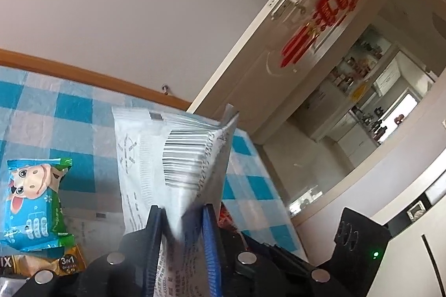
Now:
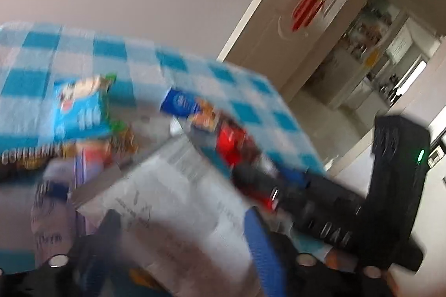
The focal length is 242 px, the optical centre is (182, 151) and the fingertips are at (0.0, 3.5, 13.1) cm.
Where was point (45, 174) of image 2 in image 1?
out of view
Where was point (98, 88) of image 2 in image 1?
[49, 185]
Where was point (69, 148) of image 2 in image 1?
[19, 260]
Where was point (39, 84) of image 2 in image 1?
out of view
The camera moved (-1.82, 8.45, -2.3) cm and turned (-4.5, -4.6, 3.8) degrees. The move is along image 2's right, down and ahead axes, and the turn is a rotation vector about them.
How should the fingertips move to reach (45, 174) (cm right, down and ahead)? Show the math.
In image 1: out of view, so can't triangulate
Depth by eye ~ 15.8 cm
Right of the camera ~ -10.1 cm
Down from the camera ~ 1.7 cm
From the fingertips = (right, down, depth) - fingertips = (-10.1, 1.7, 15.8) - (0.0, 3.5, 13.1) = (-10.1, -1.8, 2.7) cm
If I closed now, would that point be between the fingertips? no
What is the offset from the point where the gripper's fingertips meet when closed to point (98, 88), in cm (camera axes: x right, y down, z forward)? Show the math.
In image 1: (49, 185)
Lens distortion: too large to triangulate
Depth by eye ~ 22.2 cm
Right of the camera ~ -8.2 cm
Down from the camera ~ -6.2 cm
From the fingertips = (right, down, depth) - fingertips = (-8.2, -6.2, 22.2) - (0.0, 3.5, 13.1) = (-8.2, -9.7, 9.1) cm
If I closed now, would that point be between the fingertips? no
